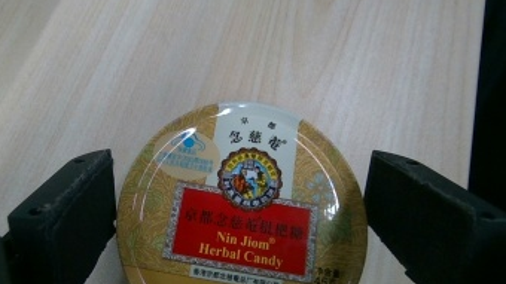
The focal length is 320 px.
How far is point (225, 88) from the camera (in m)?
0.12
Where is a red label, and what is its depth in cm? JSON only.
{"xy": [225, 234], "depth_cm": 8.8}
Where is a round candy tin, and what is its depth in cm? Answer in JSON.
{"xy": [243, 220], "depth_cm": 8.9}
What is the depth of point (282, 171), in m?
0.09
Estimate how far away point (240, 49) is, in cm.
12.9
